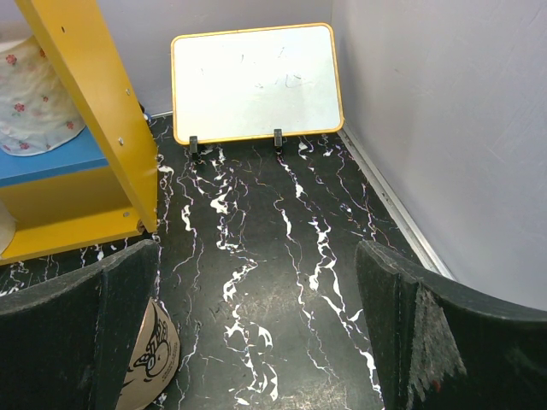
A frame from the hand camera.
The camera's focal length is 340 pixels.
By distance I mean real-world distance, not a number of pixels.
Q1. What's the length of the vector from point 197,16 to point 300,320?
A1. 570 millimeters

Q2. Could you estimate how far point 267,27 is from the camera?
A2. 613 millimeters

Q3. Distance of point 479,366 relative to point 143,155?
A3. 525 millimeters

